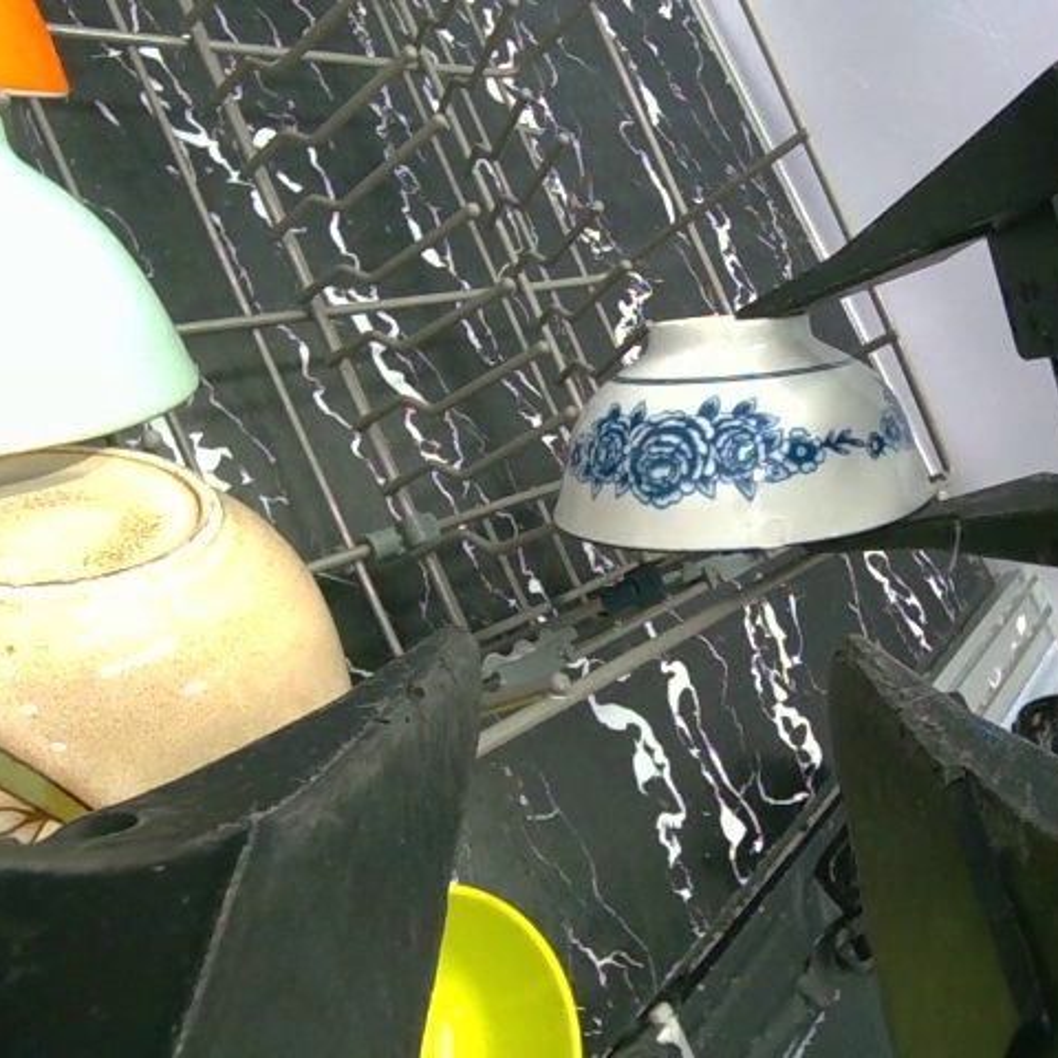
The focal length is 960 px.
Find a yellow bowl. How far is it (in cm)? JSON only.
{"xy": [505, 1012], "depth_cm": 32.5}
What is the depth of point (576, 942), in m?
0.386
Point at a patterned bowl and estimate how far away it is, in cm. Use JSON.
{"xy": [743, 446], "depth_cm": 25.1}
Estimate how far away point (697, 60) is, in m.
0.669
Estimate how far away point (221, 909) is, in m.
0.064
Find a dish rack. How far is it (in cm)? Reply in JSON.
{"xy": [459, 331], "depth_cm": 44.1}
